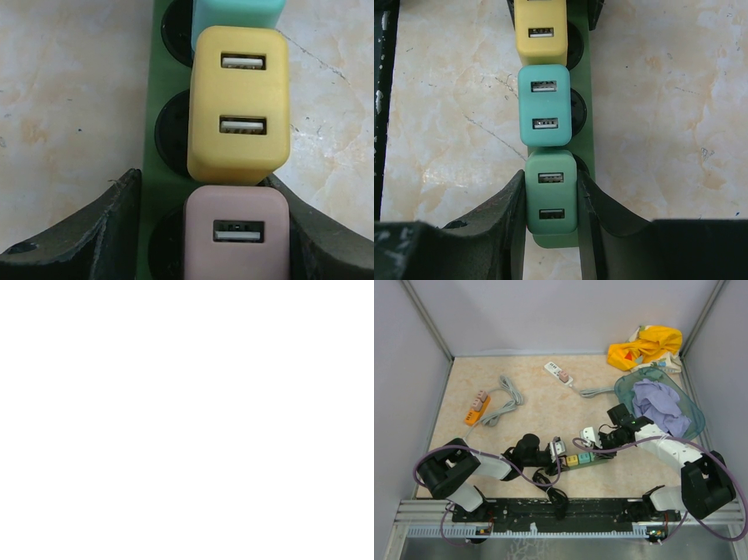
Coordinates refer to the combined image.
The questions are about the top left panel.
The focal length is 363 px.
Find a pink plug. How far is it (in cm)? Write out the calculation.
Position in the image: (235, 266)
Edges: (181, 259), (290, 259)
Size in the image = 290 − 181 = 109 px
Actual size ≈ 2.6 cm
Distance = focal length × actual size / size in the image = 363 × 2.6 / 109 = 8.7 cm
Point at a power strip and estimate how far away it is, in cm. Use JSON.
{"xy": [165, 78], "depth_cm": 14.5}
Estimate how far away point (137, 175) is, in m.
0.139
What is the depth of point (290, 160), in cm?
17.5
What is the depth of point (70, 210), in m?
0.163
